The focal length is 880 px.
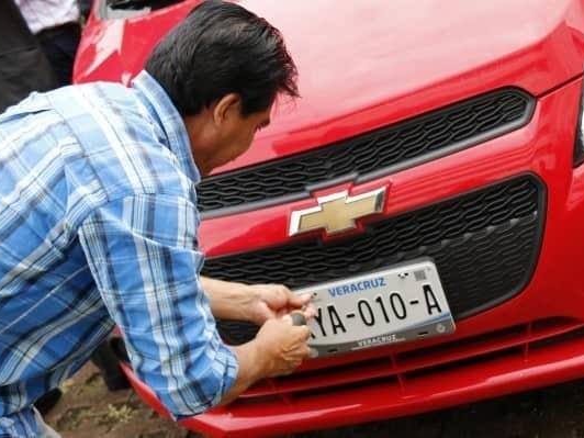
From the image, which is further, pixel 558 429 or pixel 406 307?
pixel 558 429

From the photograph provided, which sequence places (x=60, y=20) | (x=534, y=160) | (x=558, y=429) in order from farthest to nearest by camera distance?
1. (x=60, y=20)
2. (x=558, y=429)
3. (x=534, y=160)

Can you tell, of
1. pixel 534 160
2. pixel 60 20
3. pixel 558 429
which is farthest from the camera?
pixel 60 20

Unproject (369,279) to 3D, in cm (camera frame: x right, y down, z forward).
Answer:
(19, 15, 215)

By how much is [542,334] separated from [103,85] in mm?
1265

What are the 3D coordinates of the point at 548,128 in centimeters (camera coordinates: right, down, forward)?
(60, -21, 207)

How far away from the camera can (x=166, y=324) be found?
1.48m

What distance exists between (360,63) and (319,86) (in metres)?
0.12

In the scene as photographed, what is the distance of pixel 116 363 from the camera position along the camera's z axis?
3.22 meters

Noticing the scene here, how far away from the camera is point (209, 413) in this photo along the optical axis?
2495 mm

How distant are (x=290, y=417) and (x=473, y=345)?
20.9 inches

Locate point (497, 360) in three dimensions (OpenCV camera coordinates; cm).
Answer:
(53, 36, 226)

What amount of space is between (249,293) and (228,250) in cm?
19

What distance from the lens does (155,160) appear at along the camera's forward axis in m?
1.45

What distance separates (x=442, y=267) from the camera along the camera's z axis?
214cm

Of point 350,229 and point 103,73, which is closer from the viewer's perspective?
point 350,229

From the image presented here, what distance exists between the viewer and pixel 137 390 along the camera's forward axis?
8.75ft

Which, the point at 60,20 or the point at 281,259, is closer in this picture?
the point at 281,259

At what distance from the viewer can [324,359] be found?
2296 millimetres

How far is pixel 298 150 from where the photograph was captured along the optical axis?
221 cm

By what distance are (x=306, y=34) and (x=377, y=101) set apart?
40cm

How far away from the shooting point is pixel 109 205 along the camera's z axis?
54.9 inches

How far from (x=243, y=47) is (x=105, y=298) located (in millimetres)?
488
